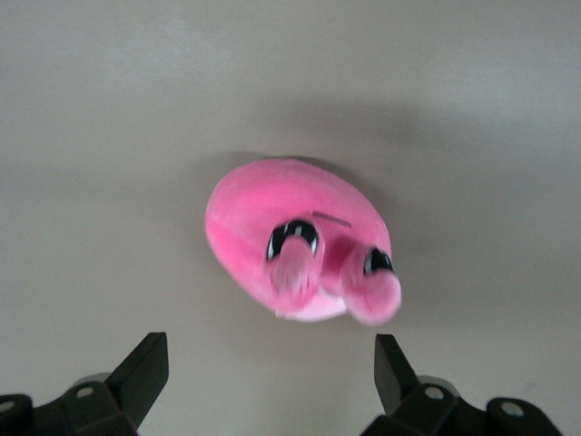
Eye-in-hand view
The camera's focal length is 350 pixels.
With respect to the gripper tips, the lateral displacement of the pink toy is 0.7 inches right.
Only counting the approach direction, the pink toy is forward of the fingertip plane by 4.4 inches.
